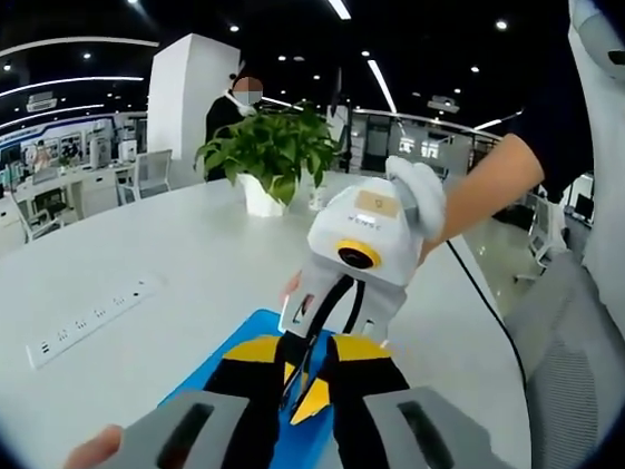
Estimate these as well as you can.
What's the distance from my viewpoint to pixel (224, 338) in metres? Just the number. 0.259
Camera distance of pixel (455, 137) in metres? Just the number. 4.460
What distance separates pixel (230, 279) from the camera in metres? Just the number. 0.380
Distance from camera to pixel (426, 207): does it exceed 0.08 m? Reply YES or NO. YES
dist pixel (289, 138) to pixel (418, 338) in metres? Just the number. 0.490
